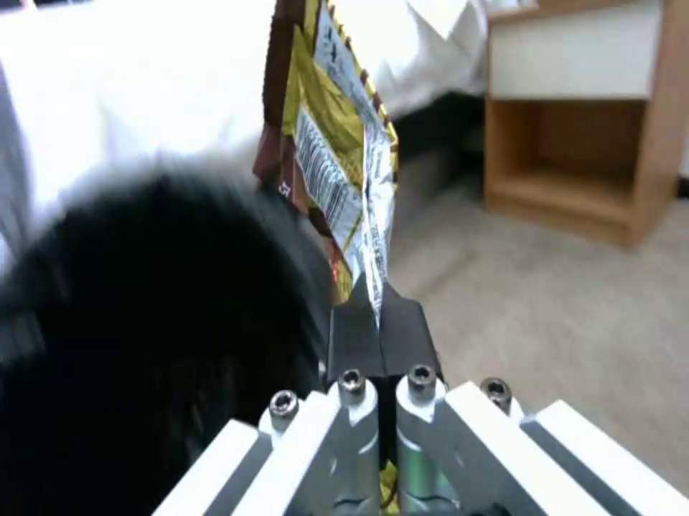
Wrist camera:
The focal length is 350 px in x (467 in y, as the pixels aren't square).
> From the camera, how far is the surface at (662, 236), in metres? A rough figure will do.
0.87 metres
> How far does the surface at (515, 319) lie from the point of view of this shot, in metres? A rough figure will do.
0.74 metres
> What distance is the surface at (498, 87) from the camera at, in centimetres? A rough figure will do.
98 centimetres
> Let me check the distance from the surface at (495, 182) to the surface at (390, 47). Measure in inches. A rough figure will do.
20 inches
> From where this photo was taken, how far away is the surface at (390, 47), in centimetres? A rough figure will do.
79 centimetres
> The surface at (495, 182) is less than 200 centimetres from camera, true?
yep
